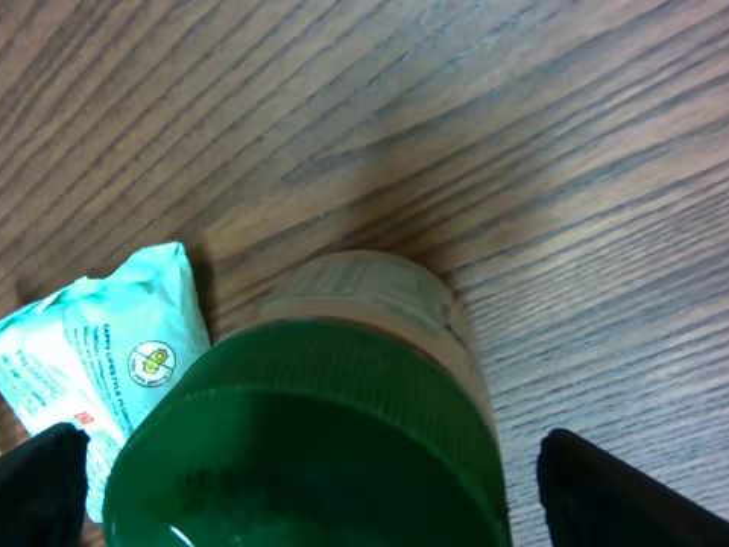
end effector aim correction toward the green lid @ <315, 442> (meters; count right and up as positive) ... [-0.001, 0.021]
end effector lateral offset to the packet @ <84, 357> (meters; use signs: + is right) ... -0.067
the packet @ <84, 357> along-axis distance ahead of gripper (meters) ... 0.041
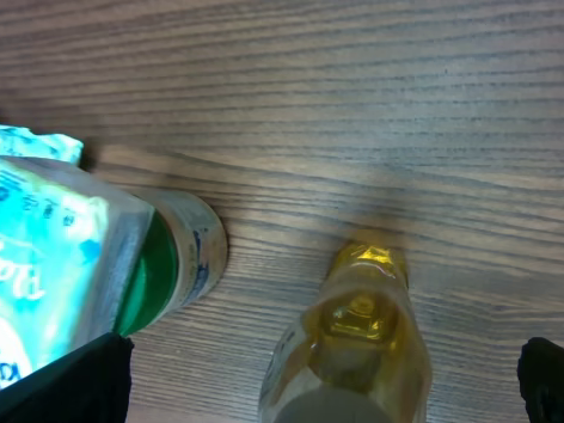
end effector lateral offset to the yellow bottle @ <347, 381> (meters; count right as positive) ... 0.003
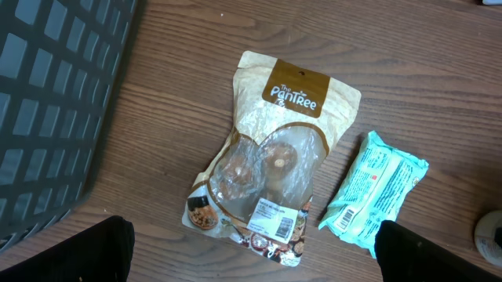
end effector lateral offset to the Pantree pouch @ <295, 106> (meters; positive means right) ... 0.048
